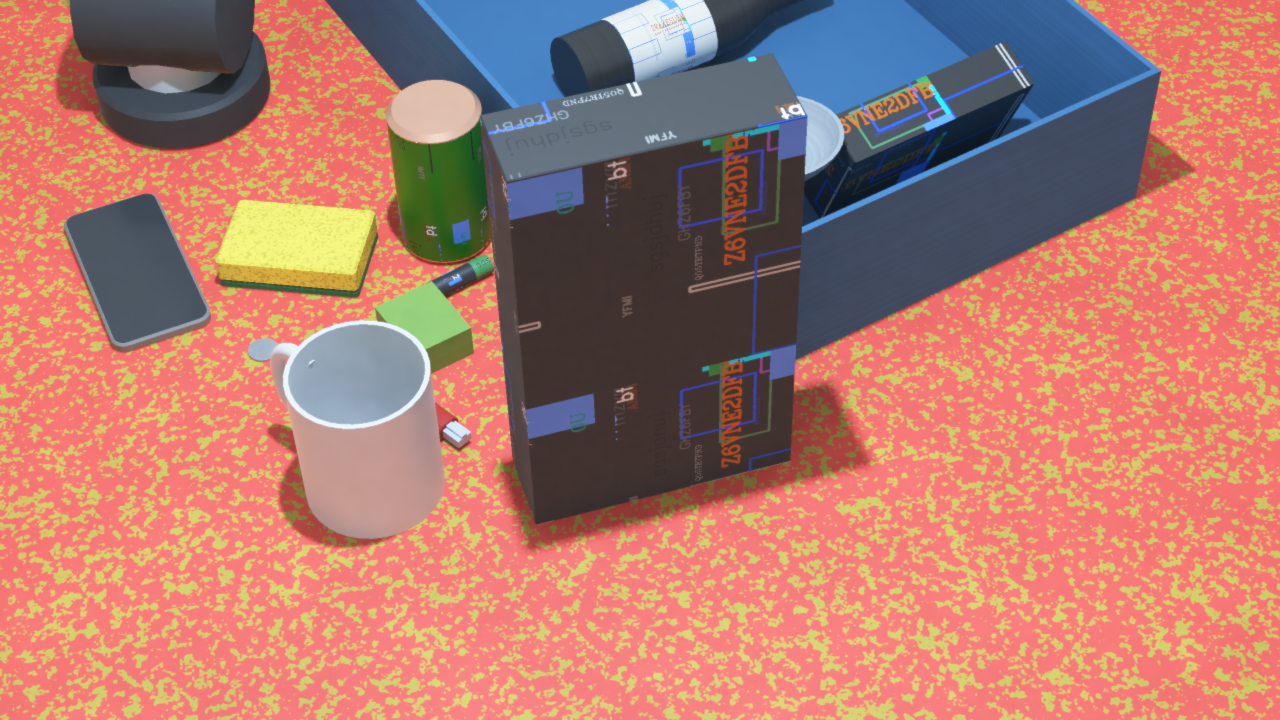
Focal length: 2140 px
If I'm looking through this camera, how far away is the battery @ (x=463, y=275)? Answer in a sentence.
That's 1.52 metres.
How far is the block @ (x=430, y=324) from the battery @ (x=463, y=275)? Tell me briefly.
roughly 0.06 metres
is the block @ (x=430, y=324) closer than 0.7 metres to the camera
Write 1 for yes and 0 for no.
0
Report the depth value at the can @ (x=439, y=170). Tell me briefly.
Depth: 1.48 metres.
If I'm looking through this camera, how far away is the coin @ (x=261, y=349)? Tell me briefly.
1.49 metres or so.
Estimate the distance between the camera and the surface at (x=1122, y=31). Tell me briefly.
Somewhere near 1.71 metres.
